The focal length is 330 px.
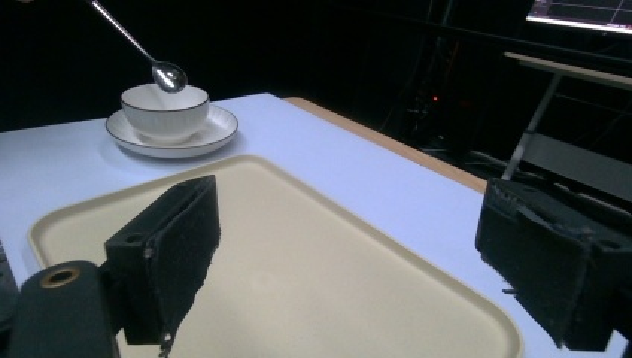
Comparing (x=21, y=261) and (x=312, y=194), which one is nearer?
(x=21, y=261)

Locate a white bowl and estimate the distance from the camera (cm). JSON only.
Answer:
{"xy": [164, 111], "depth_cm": 41.0}

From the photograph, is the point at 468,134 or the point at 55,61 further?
the point at 468,134

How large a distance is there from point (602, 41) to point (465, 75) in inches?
22.74

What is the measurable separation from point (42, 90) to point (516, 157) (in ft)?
5.945

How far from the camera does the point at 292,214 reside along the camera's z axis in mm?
373

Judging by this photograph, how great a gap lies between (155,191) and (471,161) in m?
1.740

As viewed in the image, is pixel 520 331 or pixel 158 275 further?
pixel 520 331

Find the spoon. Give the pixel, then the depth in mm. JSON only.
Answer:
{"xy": [167, 75], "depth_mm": 464}

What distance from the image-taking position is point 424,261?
12.67 inches

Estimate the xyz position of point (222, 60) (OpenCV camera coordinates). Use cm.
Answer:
(-24.4, -31.1, 85.0)

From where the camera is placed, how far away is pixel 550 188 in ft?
6.299

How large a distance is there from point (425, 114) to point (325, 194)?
1827 mm

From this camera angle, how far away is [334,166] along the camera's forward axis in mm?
488

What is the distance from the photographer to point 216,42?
814 mm

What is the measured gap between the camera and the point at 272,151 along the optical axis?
50.1 cm

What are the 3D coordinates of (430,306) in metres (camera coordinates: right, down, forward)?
(0.102, 0.113, 0.286)

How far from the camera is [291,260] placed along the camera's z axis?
313mm

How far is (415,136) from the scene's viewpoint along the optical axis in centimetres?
206.9
